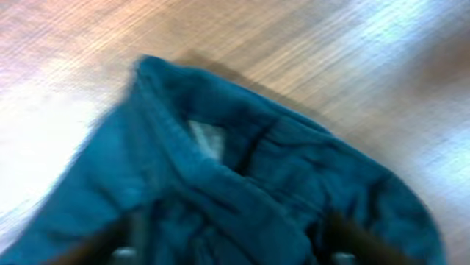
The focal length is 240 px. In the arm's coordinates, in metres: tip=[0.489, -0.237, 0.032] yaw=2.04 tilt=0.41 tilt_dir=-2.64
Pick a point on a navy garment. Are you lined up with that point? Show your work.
Navy garment: at (237, 203)
Where the gripper would land: (234, 196)
Offset right in the picture: about 0.002 m
Offset up in the picture: about -0.004 m
Picture right, in the arm's axes = (cos(yaw), sin(yaw)) = (cos(2.04), sin(2.04)) = (-0.452, 0.892)
Picture up, in the arm's axes = (-sin(yaw), cos(yaw)) = (-0.892, -0.452)
Move = offset right * picture right + offset up * picture up = 0.002 * (-0.452, 0.892) + (-0.004) * (-0.892, -0.452) = (0.003, 0.004) m
Goal = tip + move = (0.489, -0.237) + (0.003, 0.004) = (0.492, -0.233) m
Distance to move = sqrt(0.003^2 + 0.004^2) = 0.005 m
Lined up (within 0.02 m)? 0.005 < 0.02, so yes
